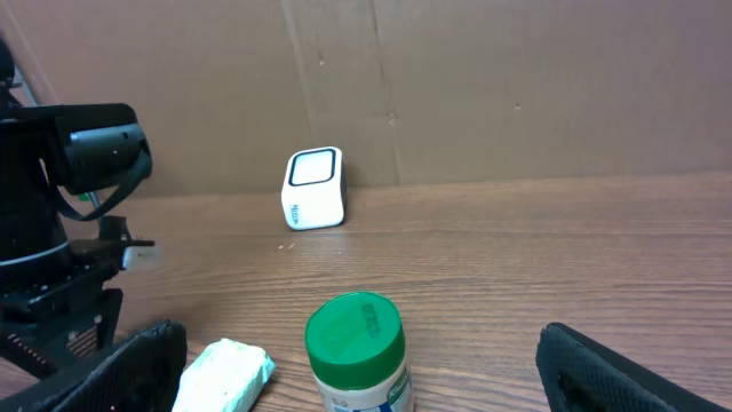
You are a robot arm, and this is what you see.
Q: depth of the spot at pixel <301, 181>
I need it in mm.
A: About 559 mm
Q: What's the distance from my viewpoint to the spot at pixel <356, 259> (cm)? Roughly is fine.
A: About 46 cm
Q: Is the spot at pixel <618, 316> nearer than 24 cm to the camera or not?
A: No
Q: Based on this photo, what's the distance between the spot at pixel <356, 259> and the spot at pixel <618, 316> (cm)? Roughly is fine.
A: About 27 cm
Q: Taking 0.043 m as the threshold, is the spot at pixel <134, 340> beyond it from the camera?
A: Yes
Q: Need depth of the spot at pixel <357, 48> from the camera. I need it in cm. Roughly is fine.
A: About 57 cm
